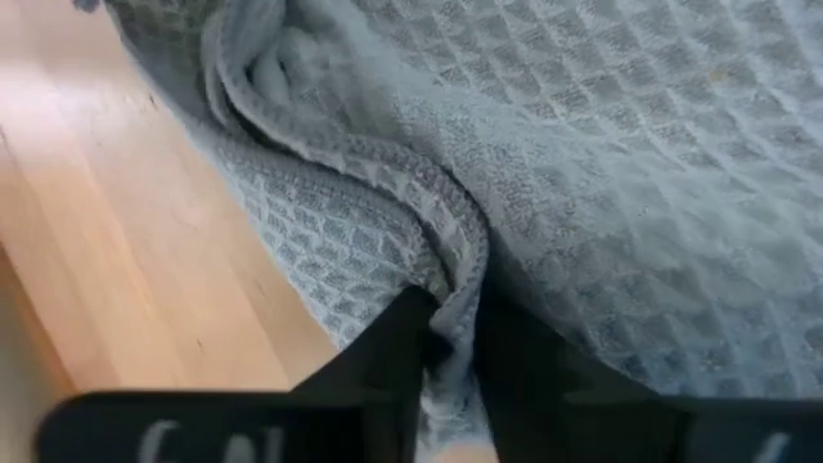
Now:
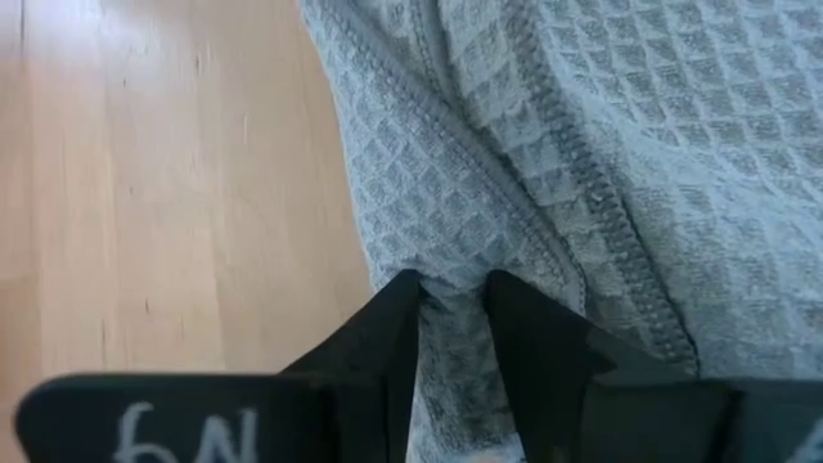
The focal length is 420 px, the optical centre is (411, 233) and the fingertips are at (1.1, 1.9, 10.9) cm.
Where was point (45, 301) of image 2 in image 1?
[119, 365]
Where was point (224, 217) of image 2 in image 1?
[231, 239]
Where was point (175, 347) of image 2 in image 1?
[234, 370]
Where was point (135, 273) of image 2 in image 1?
[177, 315]
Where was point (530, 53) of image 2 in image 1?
out of view
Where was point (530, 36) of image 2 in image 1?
out of view
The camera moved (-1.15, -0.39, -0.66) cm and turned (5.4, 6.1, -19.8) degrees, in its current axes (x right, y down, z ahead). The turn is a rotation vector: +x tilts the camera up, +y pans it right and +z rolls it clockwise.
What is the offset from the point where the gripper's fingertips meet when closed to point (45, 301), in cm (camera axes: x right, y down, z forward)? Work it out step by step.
In image 1: (119, 365)
Lens distortion: small
With the camera's turn undone = (119, 365) rotated by (-5.4, -6.1, 19.8) degrees = (0, 294)
Parallax in x = 0 - 45 = -45 px
Pixels from centre = 0 - 411 = -411 px
Depth = (focal length * move right - pixels from centre * move ahead) / parallax = (420 * (-1.15) - (-411) * (-0.66)) / (-45) = (-483 - 271.26) / (-45) = -754.26 / (-45) = 16.8 cm
Right of the camera ~ -14.8 cm
Down from the camera ~ 2.8 cm
From the fingertips = (right, down, depth) - fingertips = (-14.8, 2.8, 16.8) - (1.1, 1.9, 10.9) = (-15.9, 0.9, 5.9) cm
Is that point where the fingertips would close? no
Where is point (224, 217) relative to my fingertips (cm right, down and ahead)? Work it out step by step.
In image 1: (231, 239)
Lens distortion: small
With the camera's turn undone = (231, 239) rotated by (-5.4, -6.1, 19.8) degrees = (179, 207)
Parallax in x = 179 - 224 = -45 px
Pixels from centre = 179 - 411 = -232 px
Depth = (focal length * move right - pixels from centre * move ahead) / parallax = (420 * (-1.15) - (-232) * (-0.66)) / (-45) = (-483 - 153.12) / (-45) = -636.12 / (-45) = 14.1 cm
Right of the camera = (x - centre x) * depth / focal length = (224 - 411) * 14.1 / 420 = -6.3 cm
Down from the camera = (y - centre y) * depth / focal length = (217 - 233) * 14.1 / 420 = -0.5 cm
From the fingertips = (right, down, depth) - fingertips = (-6.3, -0.5, 14.1) - (1.1, 1.9, 10.9) = (-7.4, -2.4, 3.2) cm
Is that point where the fingertips would close? no
